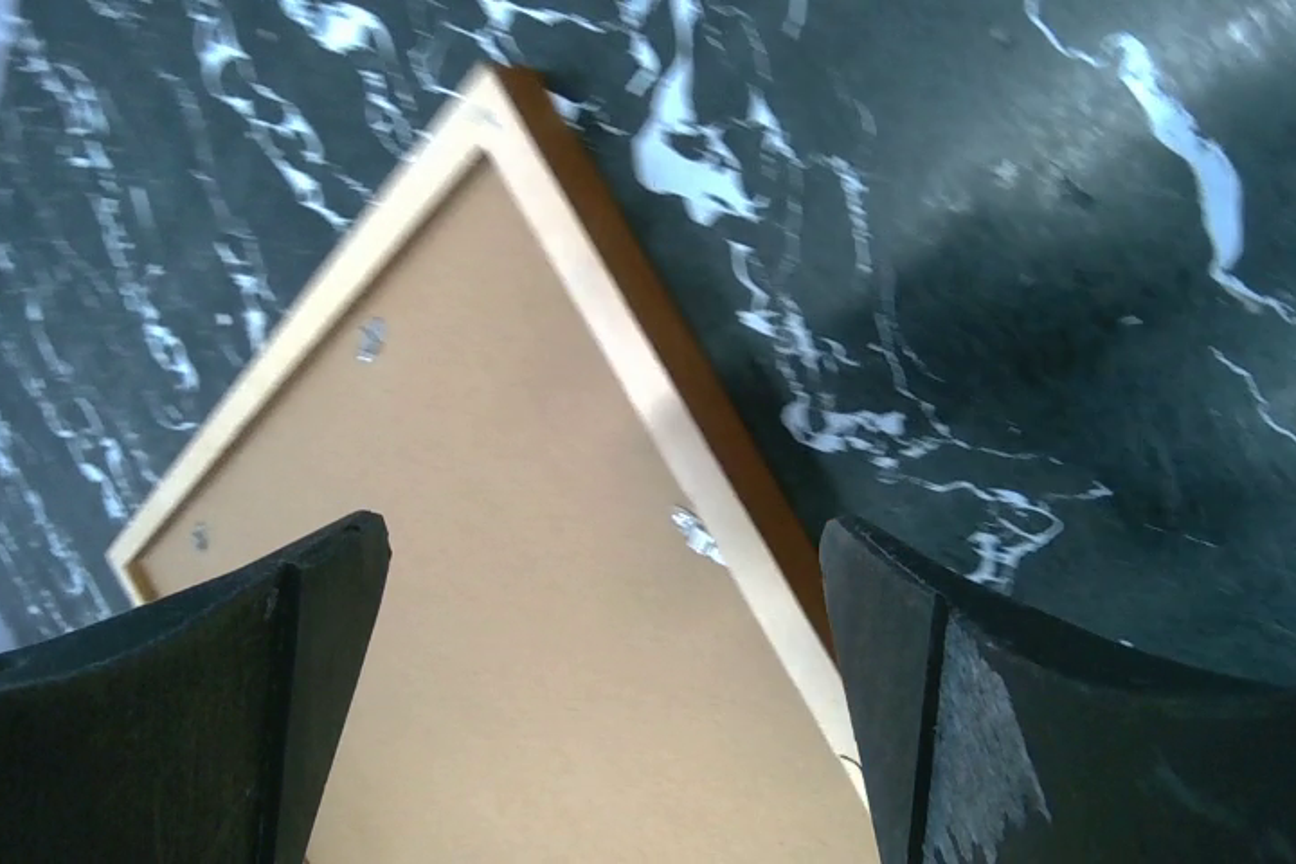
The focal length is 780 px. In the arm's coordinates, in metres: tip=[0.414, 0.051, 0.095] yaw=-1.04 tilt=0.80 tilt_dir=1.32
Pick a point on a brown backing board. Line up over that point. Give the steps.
Brown backing board: pixel (598, 710)
Going straight down, the gripper lands at: (784, 421)
Gap right in the image ~ -0.062 m
Gap up in the image ~ -0.120 m
Image right, in the arm's axes = (cos(yaw), sin(yaw)) = (cos(-1.04), sin(-1.04)) = (0.506, -0.862)
Image up, in the arm's axes = (-sin(yaw), cos(yaw)) = (0.862, 0.506)
Move = gap right * image right + gap up * image up = -0.062 * (0.506, -0.862) + (-0.120) * (0.862, 0.506) = (-0.135, -0.007) m
Target = tip + move = (0.414, 0.051) + (-0.135, -0.007) = (0.279, 0.044) m
Distance to move = sqrt((-0.135)**2 + (-0.007)**2) = 0.135 m
Lined up already (within 0.02 m)? 0.135 >= 0.02, so no
